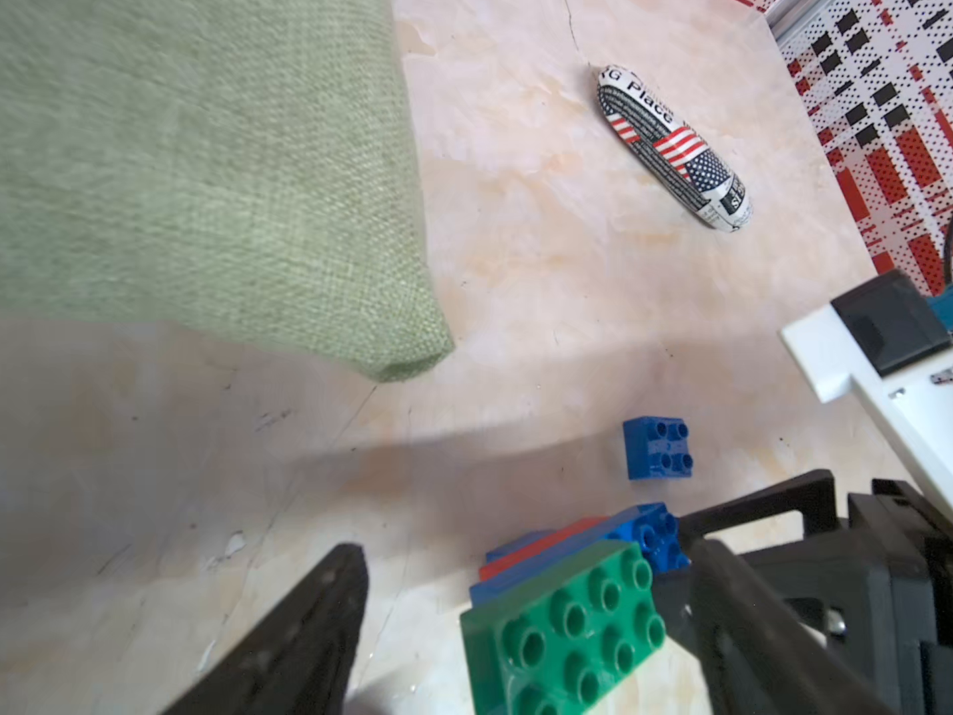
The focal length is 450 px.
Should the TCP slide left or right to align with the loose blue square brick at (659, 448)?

The side of the gripper that the loose blue square brick at (659, 448) is on is the right.

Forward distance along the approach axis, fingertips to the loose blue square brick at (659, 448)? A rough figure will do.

The fingertips would come level with the loose blue square brick at (659, 448) after a forward move of 5 inches.

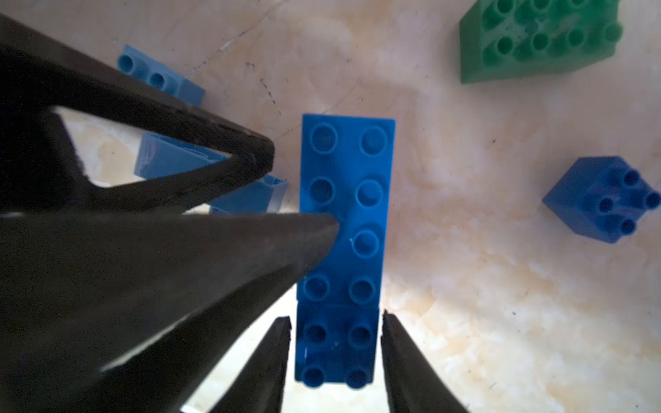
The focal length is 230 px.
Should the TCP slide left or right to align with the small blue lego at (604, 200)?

The side of the gripper that the small blue lego at (604, 200) is on is the right.

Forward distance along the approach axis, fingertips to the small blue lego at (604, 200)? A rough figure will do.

The fingertips would come level with the small blue lego at (604, 200) after a forward move of 2 inches.

